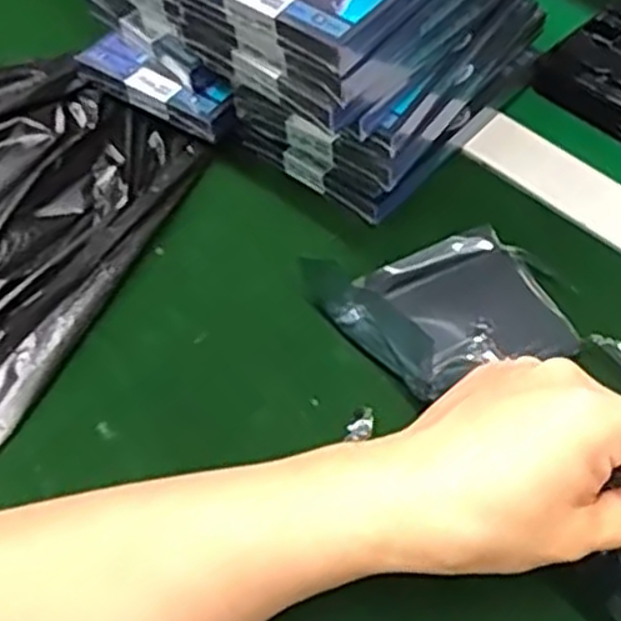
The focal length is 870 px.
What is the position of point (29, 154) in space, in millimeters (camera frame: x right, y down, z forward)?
(-150, -86, 502)

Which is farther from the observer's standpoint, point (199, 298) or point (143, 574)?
point (199, 298)

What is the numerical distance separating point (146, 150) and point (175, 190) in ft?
0.131

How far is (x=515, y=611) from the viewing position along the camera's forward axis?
0.335 m

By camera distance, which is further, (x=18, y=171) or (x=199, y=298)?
(x=18, y=171)

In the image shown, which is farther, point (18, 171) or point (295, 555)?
point (18, 171)

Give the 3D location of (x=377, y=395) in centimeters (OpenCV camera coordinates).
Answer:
(3.2, 3.9, 40.8)

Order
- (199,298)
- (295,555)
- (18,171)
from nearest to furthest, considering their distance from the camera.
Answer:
(295,555) → (199,298) → (18,171)

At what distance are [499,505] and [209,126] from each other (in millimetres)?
288

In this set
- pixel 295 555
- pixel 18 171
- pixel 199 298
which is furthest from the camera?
pixel 18 171

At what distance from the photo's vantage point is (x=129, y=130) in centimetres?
51.2

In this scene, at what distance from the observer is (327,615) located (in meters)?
0.342

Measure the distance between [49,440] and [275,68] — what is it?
0.191 metres

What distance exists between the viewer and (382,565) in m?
0.297

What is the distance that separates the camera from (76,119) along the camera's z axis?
51.9cm

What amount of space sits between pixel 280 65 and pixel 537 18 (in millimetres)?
204

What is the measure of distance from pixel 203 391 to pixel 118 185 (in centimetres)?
13.5

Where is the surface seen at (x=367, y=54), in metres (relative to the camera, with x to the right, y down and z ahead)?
(0.025, -0.110, 0.369)

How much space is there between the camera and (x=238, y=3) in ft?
1.233

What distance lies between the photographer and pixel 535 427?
0.937ft

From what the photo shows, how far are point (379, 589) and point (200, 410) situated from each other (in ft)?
0.392

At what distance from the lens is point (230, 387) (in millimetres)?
416

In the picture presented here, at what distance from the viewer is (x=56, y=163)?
49.4cm
